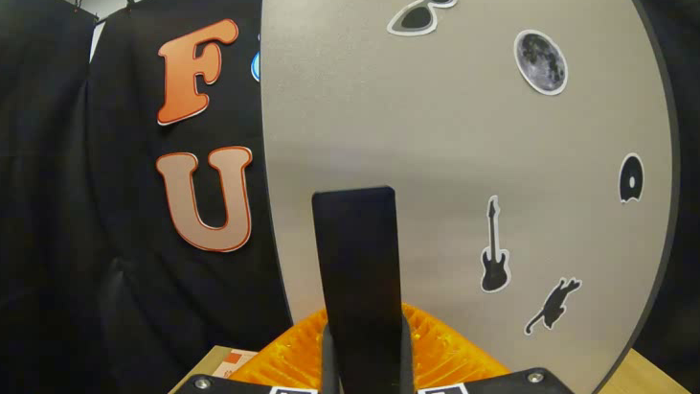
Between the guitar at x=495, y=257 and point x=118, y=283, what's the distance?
100.6 centimetres

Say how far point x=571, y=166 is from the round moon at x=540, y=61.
8.1 centimetres

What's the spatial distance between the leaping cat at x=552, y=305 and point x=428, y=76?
19.8 centimetres

